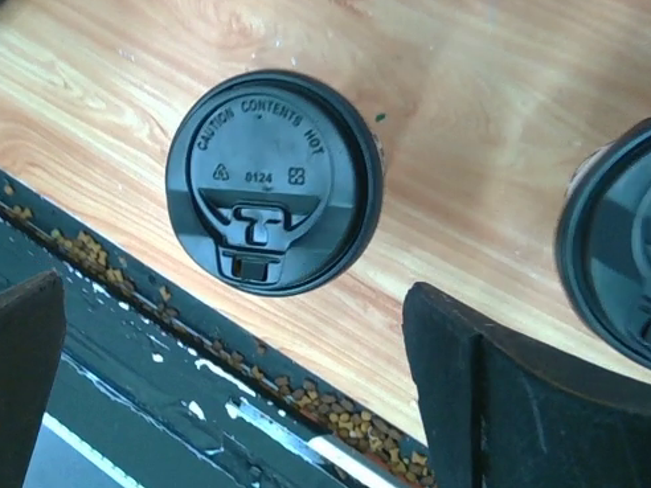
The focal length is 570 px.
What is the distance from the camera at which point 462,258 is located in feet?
1.049

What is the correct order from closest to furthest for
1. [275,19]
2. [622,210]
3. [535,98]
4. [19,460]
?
1. [19,460]
2. [622,210]
3. [535,98]
4. [275,19]

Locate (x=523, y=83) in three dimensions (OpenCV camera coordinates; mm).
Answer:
(98, -81, 294)

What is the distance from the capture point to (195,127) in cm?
21.9

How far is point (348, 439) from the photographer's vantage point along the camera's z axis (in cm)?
37.6

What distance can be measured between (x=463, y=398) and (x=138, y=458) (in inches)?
14.02

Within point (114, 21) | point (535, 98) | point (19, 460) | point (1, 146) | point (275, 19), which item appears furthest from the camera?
point (1, 146)

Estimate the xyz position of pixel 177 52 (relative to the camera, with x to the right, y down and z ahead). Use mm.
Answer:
(-90, -118, 335)

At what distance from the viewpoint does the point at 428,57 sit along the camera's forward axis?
30.2 centimetres

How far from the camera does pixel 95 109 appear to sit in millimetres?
357

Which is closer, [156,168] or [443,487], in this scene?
[443,487]

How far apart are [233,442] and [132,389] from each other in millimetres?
81

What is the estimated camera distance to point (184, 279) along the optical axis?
0.366 m

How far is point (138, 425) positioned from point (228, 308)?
0.382ft

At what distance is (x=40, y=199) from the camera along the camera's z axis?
0.401 m

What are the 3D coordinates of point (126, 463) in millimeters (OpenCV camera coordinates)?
(-145, 160, 405)

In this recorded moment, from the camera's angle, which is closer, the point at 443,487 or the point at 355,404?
the point at 443,487

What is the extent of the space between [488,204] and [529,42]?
83mm

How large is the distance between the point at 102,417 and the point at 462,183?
0.975ft

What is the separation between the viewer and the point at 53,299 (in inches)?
5.29

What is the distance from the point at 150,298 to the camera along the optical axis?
39.9 centimetres

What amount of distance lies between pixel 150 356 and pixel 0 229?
151 mm

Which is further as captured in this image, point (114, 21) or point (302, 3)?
point (114, 21)
